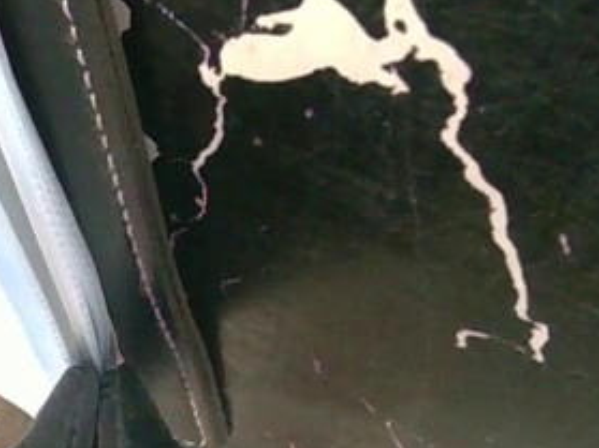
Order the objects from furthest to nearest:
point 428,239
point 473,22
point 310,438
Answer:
point 310,438, point 428,239, point 473,22

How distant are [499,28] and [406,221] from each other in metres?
0.027

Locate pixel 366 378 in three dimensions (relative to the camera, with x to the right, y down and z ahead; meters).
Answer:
(0.009, 0.021, 0.131)

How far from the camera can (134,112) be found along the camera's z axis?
0.107 m

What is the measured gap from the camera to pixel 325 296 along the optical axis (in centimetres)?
12.1

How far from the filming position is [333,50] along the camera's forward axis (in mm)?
92

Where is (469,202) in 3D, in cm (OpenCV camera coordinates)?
(1.7, -0.2, 10.1)

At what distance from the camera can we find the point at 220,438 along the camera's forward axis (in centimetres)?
16.0

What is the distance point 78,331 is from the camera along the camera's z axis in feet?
0.459

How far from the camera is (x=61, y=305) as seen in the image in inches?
5.36

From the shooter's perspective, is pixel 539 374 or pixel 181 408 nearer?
pixel 539 374

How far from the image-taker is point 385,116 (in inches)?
3.79

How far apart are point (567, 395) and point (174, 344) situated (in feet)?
0.179

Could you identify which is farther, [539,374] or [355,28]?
[539,374]

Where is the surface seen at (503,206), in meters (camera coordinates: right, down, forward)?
(0.020, -0.002, 0.100)

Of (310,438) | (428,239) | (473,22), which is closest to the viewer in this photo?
(473,22)

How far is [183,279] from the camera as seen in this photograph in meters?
0.130

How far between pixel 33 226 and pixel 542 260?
6.4cm

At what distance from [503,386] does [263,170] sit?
0.041 m

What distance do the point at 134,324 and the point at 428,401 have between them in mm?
44

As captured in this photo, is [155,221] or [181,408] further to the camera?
[181,408]

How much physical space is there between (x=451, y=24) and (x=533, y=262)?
3.0cm

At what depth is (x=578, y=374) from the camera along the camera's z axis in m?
0.114
